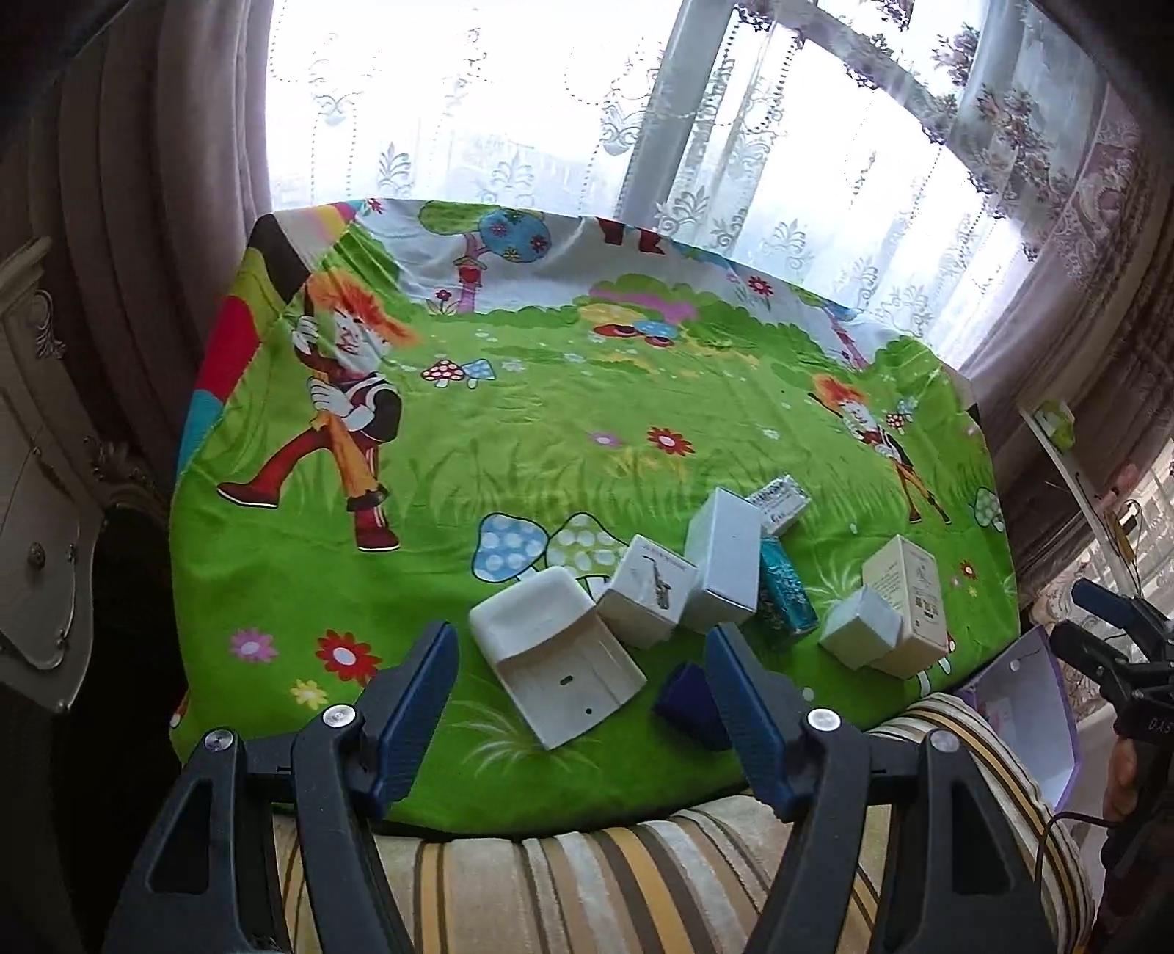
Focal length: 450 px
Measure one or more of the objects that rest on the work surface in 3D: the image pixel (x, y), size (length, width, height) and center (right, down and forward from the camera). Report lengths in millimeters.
1. white cardboard box: [644, 599], [42, 41, 44], [28, 68, 241] mm
2. white cardboard box: [546, 641], [82, 62, 27], [-16, 91, 217] mm

